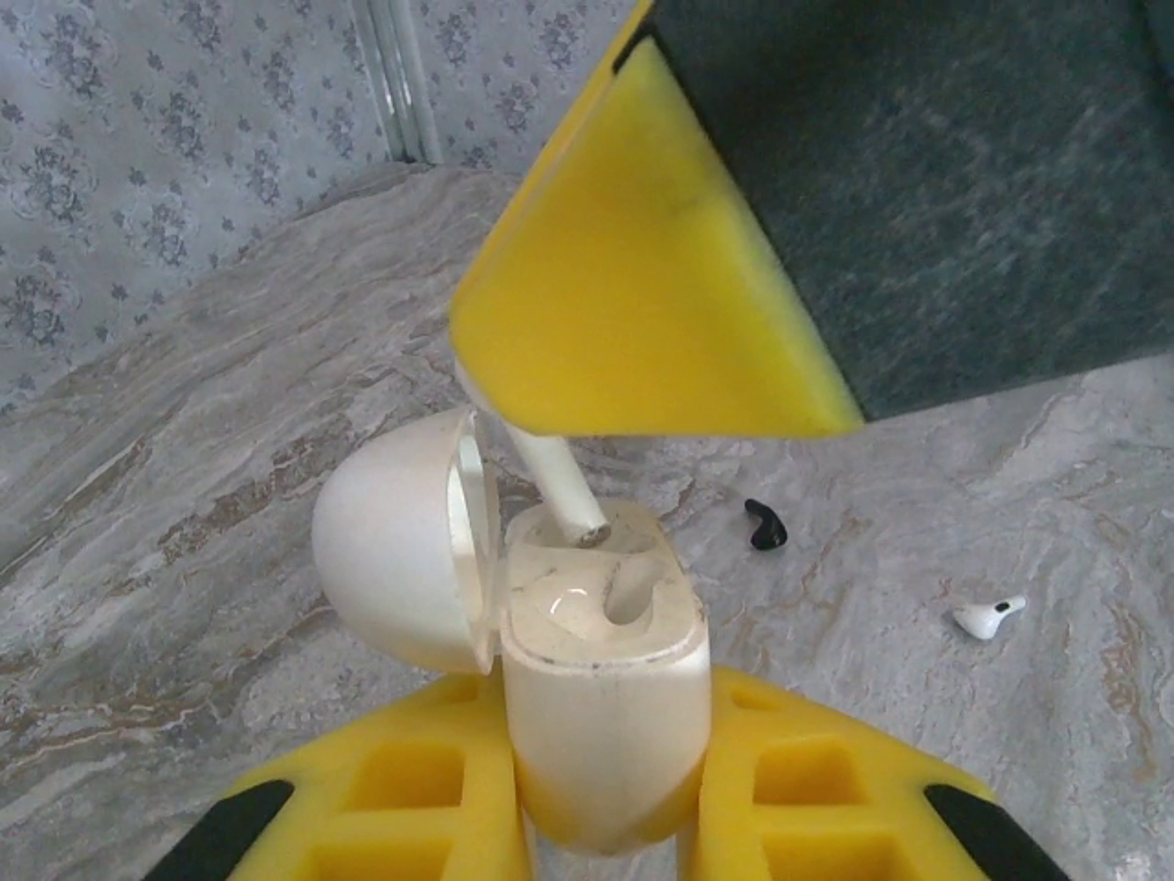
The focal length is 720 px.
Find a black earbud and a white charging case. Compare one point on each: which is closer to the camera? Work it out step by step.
Black earbud: pixel (765, 527), depth ≈ 32.9 cm
White charging case: pixel (602, 678), depth ≈ 6.1 cm
Depths: 6.1 < 32.9
Closer: white charging case
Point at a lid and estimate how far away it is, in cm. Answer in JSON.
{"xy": [397, 542], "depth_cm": 6.1}
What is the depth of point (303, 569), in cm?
34.3
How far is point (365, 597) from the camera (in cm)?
6.3
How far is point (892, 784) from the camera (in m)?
0.061
